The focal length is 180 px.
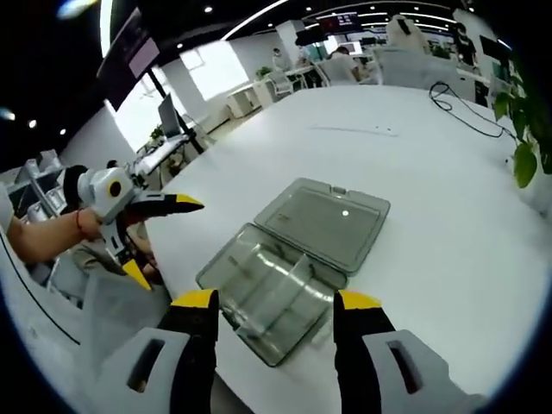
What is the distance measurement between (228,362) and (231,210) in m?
0.29

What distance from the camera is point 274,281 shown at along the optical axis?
0.747ft

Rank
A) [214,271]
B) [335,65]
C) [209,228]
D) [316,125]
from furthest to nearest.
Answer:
[335,65] > [316,125] > [209,228] > [214,271]

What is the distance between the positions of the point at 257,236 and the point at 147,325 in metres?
0.24

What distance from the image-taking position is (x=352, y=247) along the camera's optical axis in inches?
7.65

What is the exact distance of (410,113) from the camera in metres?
0.40

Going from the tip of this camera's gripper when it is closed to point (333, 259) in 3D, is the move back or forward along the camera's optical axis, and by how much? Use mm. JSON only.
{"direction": "forward", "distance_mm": 65}

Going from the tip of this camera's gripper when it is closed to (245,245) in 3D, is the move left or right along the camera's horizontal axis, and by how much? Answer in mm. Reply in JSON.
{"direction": "left", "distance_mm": 50}

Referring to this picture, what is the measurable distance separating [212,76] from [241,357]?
5612mm

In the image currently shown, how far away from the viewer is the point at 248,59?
4.16 metres

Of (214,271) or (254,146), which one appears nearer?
(214,271)

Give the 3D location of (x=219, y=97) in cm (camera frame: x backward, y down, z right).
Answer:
(-417.5, -315.6, -158.8)

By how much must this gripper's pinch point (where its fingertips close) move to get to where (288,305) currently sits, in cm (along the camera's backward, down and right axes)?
(-7.3, 5.2, 1.0)

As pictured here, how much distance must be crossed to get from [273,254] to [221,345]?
15.2 cm

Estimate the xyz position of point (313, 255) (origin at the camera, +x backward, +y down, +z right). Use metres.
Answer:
(-0.193, 0.049, 0.040)

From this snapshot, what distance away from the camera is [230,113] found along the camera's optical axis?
4541mm

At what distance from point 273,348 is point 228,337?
0.06 metres

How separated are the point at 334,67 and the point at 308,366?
7.447 ft

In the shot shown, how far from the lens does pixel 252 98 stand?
13.337 ft

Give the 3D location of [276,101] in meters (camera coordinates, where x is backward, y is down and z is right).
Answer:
(-3.266, -2.245, -0.010)

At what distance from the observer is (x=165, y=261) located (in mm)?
343

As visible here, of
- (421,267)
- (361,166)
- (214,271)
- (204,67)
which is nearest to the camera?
(421,267)

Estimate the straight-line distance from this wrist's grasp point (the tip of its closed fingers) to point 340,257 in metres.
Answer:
0.09

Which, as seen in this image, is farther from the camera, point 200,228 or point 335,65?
point 335,65

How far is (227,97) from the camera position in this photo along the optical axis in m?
4.06

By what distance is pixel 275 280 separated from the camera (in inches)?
8.98
